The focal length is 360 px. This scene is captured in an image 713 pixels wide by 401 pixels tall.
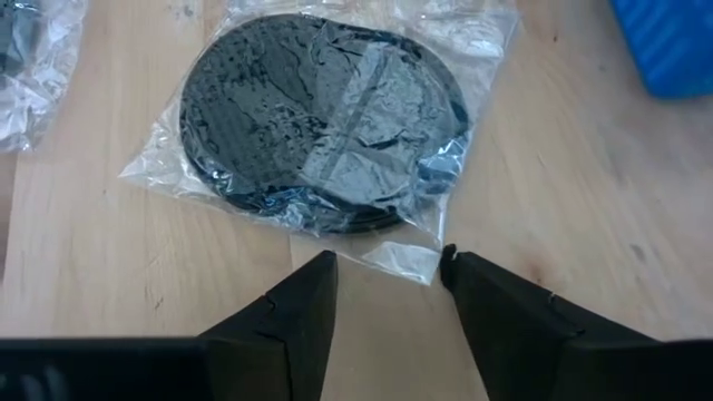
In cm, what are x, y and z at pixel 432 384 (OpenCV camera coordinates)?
(2.0, 5.1, 10.0)

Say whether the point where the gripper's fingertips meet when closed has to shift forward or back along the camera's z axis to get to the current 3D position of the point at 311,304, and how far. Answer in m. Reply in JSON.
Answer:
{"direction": "back", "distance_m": 0.037}

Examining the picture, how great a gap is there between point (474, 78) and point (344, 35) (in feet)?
0.152

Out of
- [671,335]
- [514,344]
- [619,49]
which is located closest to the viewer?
[514,344]

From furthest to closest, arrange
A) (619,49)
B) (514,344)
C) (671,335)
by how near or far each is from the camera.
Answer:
(619,49), (671,335), (514,344)

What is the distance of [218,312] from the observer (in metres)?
0.112

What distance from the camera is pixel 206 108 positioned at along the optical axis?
11.8cm

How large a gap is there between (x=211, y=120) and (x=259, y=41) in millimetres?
32

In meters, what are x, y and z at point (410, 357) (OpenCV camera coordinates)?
(0.014, 0.044, 0.102)

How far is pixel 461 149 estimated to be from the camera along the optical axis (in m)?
0.112

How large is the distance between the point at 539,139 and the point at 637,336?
0.239ft

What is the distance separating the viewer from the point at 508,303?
7.3 cm

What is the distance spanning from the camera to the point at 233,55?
0.400 feet

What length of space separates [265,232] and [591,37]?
130 mm

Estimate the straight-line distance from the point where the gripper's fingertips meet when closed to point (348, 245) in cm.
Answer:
1.5

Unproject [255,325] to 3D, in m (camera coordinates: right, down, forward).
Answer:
(-0.018, 0.021, 0.062)

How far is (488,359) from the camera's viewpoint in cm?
8.3

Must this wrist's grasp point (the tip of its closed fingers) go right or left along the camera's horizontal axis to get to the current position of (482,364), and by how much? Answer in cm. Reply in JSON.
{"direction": "right", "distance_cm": 1.9}

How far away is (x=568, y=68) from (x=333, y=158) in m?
0.086

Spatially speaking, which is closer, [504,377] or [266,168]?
[504,377]

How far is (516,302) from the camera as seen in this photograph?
0.232 ft

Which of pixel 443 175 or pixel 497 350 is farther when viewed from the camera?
pixel 443 175

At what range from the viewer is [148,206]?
123 millimetres

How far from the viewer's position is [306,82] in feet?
0.385

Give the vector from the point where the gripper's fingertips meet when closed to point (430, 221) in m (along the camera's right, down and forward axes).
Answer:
(0.011, -0.013, 0.001)

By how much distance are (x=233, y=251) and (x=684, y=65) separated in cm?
14.6

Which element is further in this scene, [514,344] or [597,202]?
[597,202]
